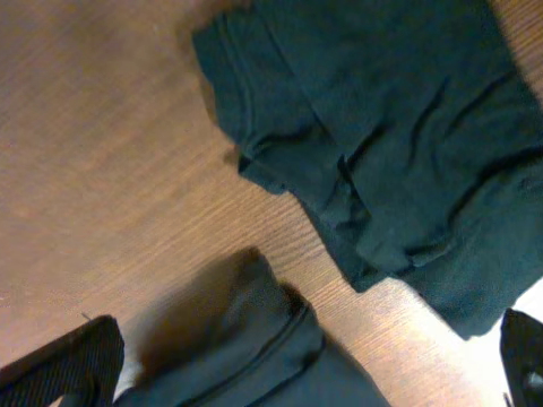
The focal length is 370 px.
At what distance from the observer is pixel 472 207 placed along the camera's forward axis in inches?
8.34

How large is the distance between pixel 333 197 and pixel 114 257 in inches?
5.92

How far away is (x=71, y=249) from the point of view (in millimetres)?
251

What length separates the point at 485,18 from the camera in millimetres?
199

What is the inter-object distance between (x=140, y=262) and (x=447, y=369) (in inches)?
9.30

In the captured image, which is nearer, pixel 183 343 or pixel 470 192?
pixel 470 192

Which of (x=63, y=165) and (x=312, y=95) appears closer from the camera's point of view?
(x=312, y=95)

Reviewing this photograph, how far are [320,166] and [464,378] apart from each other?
7.99 inches

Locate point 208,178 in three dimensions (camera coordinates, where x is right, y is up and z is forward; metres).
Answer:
(-0.039, 0.016, 0.237)

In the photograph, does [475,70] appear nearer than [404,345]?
Yes

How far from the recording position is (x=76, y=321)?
10.38 inches

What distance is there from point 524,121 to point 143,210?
0.791 ft

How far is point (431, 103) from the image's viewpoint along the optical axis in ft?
0.690

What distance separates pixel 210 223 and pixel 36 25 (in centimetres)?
15.2

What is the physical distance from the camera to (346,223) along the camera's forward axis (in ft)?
0.741

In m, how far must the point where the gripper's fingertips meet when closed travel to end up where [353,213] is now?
0.139

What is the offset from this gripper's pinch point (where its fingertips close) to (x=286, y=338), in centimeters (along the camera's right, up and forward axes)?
(0.3, -5.0, 13.3)

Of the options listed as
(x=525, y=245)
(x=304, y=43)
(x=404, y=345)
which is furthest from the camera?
(x=404, y=345)

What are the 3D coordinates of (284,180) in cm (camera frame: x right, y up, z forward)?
(0.8, 1.3, 20.7)

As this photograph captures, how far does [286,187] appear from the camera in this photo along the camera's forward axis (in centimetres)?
21.1

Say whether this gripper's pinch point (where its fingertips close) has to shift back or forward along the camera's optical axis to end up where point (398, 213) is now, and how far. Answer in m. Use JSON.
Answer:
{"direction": "forward", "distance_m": 0.124}

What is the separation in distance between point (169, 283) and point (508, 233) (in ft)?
0.734

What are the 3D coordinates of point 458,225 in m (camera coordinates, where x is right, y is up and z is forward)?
(0.114, -0.013, 0.215)

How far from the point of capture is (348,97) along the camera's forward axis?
21.0 cm

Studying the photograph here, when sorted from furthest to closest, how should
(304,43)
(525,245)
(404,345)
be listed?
1. (404,345)
2. (525,245)
3. (304,43)

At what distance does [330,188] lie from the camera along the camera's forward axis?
21.5cm

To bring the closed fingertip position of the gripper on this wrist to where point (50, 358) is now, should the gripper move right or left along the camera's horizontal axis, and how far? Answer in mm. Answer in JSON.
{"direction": "left", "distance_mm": 48}
